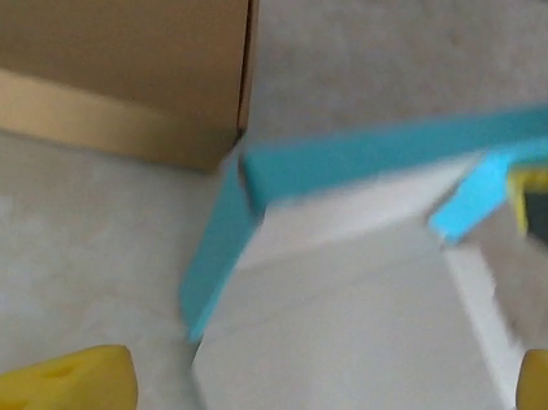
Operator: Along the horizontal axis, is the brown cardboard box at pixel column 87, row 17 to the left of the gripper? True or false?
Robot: true
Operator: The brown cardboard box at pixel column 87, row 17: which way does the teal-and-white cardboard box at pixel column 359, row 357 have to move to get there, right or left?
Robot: left
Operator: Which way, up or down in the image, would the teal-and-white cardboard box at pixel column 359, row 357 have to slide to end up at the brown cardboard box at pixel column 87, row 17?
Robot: up
